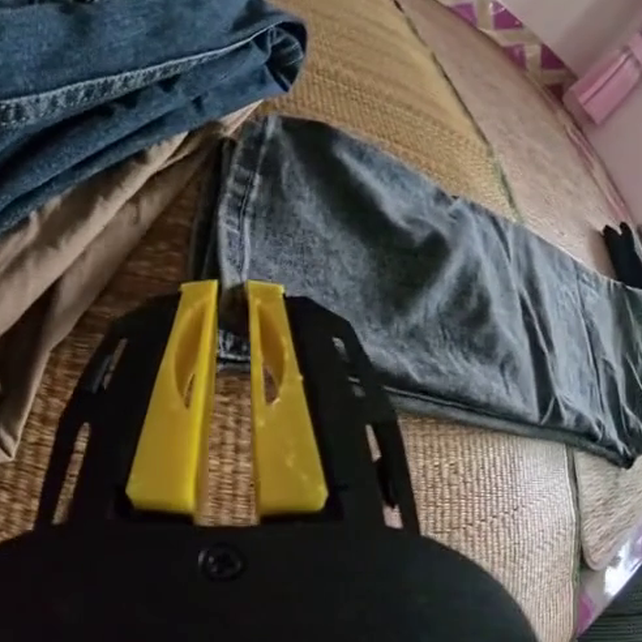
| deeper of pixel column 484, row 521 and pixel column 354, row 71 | pixel column 354, row 71 |
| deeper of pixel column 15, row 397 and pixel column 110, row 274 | pixel column 110, row 274 |
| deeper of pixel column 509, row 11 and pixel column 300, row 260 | pixel column 509, row 11 |
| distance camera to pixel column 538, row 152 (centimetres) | 88.0 |
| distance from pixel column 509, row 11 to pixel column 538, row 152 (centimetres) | 148.5 |
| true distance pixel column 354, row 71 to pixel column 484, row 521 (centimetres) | 57.9 |
